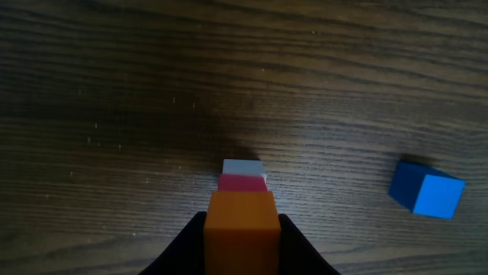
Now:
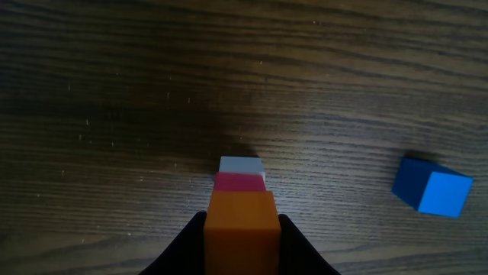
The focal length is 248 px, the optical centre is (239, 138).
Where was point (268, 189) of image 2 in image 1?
[269, 190]
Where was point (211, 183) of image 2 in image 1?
[214, 185]
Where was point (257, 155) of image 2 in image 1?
[258, 158]
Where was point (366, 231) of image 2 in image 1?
[364, 232]
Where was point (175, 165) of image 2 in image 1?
[180, 167]
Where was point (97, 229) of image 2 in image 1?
[103, 229]
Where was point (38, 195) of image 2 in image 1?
[47, 196]
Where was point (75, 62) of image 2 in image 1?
[85, 68]
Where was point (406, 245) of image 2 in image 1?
[402, 247]
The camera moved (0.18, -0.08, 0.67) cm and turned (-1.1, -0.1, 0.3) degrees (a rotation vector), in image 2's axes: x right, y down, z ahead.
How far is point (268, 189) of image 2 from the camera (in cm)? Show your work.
Match in image 1: (269, 190)
Lens distortion: small
Corrected for the turn = (269, 190) rotated by (1.1, 0.1, -0.3) degrees = (270, 185)
Shift in y = 185 - 189 = -4 px, too small to triangulate
Depth by eye ~ 16.7 cm
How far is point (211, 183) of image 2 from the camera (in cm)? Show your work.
Match in image 1: (214, 185)
Lens distortion: small
Corrected for the turn = (214, 185) rotated by (1.1, 0.1, -0.3) degrees = (215, 180)
Shift in x = 215 - 211 = 4 px, too small to triangulate
Depth by eye ~ 16.5 cm
